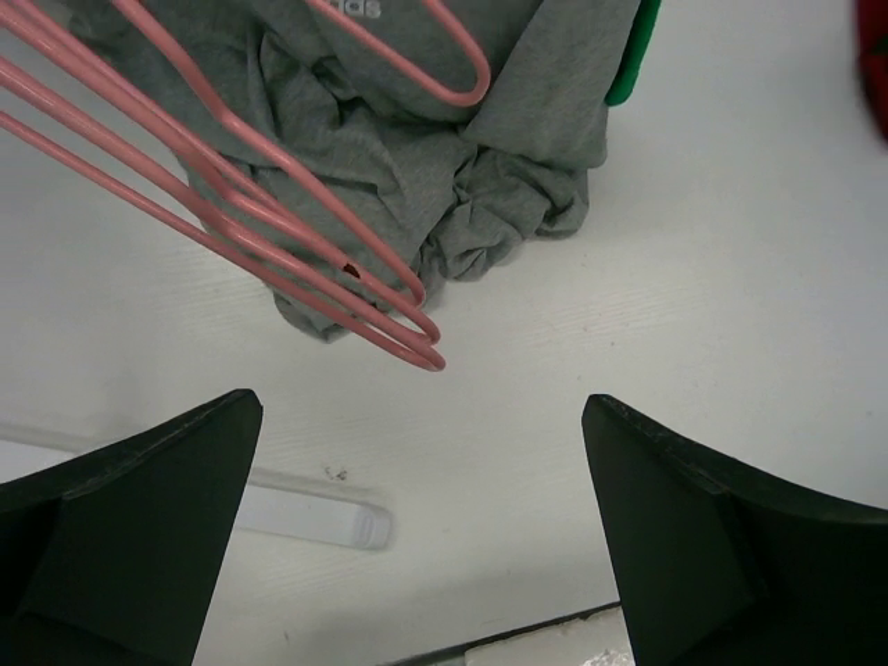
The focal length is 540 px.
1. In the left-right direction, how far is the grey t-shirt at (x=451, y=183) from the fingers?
Something like 0.5 inches right.
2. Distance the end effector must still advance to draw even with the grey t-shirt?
That'd be 9.5 inches.
